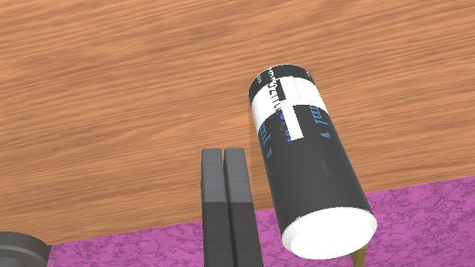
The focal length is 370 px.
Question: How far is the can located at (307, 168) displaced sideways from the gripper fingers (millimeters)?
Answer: Right 58 millimeters.

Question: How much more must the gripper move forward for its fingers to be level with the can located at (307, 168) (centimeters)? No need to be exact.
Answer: ~6 centimeters.

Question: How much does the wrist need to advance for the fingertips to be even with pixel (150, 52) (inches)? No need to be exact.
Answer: ~6 inches.

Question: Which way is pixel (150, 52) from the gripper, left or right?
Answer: Left.

